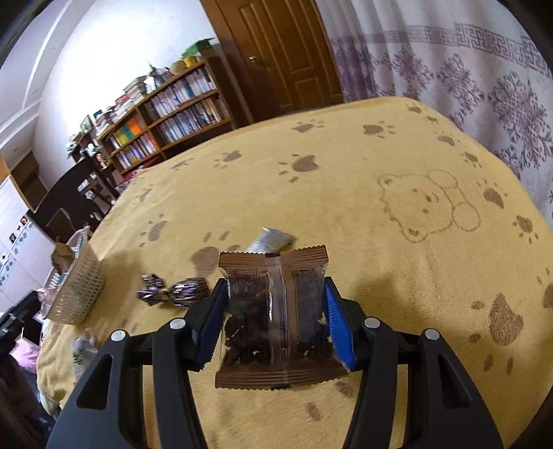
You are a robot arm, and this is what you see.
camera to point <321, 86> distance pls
Looks like 133.7 centimetres.
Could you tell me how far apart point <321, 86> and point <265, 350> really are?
I get 172.5 centimetres.
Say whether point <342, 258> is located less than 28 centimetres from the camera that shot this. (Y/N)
Y
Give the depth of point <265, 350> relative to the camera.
Roughly 8.9 centimetres from the viewpoint.
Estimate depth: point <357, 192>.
Its depth is about 21.4 centimetres.
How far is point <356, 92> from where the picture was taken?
I'd estimate 103.8 centimetres.
